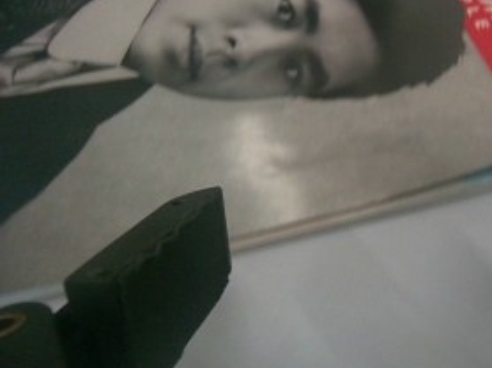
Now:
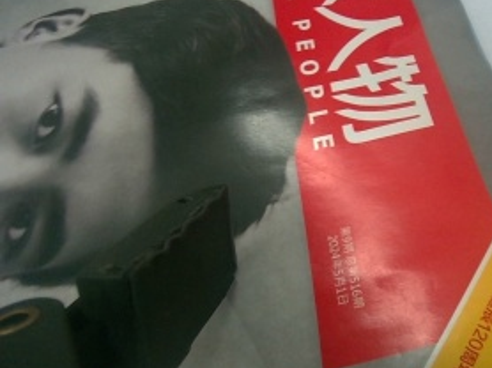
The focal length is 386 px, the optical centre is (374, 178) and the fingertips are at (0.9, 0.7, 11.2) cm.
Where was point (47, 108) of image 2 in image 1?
[280, 3]
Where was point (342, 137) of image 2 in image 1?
out of view
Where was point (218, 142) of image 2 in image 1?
[410, 24]
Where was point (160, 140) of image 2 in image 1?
[372, 21]
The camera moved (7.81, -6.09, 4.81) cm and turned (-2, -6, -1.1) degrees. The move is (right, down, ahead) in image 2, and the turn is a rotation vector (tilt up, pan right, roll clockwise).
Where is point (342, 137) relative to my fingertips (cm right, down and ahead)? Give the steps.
Match in image 1: out of view, so can't triangulate
Depth ≈ 11.9 cm
Right of the camera = (x - centre x) × depth / focal length = (342 - 374) × 11.9 / 386 = -1.0 cm
Down from the camera = (y - centre y) × depth / focal length = (137 - 178) × 11.9 / 386 = -1.3 cm
From the fingertips = (right, down, depth) - fingertips = (-1.0, -1.3, 11.9) - (0.9, 0.7, 11.2) = (-1.9, -2.0, 0.7) cm
Between the fingers? maybe
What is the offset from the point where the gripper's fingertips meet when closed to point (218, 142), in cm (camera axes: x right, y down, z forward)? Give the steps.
Match in image 1: (410, 24)
Lens distortion: small
Without the rotation = (410, 24) rotated by (2, 6, 1.1) degrees = (455, 7)
Disparity in x = 455 - 218 = 237 px
Pixels from centre = 455 - 374 = 81 px
Depth = (focal length × move right - pixels from centre × move ahead) / disparity = (386 × 7.81 - 81 × 4.81) / 237 = (3014.66 - 389.61) / 237 = 2625.05 / 237 = 11.1 cm
Right of the camera = (x - centre x) × depth / focal length = (218 - 374) × 11.1 / 386 = -4.5 cm
Down from the camera = (y - centre y) × depth / focal length = (142 - 178) × 11.1 / 386 = -1.0 cm
From the fingertips = (right, down, depth) - fingertips = (-4.5, -1.0, 11.1) - (0.9, 0.7, 11.2) = (-5.4, -1.7, -0.1) cm
Between the fingers? no
